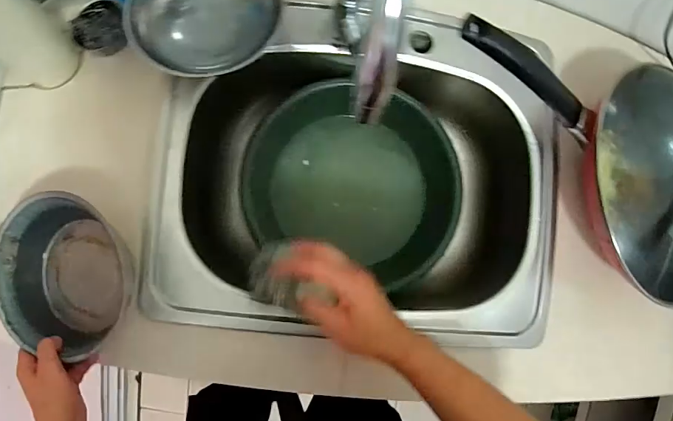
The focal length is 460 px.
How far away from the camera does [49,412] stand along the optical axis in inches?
12.91

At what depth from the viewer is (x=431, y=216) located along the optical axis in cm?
60.4

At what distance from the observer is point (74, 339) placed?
0.41 metres

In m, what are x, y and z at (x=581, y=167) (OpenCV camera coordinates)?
(0.308, -0.060, 0.509)

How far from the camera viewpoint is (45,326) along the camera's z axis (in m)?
0.42

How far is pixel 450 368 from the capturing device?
37.8 centimetres

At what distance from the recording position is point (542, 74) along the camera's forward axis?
1.406 ft

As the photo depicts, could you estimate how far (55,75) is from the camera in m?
0.47

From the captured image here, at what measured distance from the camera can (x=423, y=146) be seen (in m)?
0.60

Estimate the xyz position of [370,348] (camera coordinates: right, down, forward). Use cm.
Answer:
(3.2, 12.2, 39.4)

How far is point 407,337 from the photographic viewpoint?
395 millimetres

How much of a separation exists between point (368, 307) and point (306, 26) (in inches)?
11.45

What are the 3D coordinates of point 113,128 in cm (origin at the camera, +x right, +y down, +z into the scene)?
(-25.6, -10.1, 47.8)
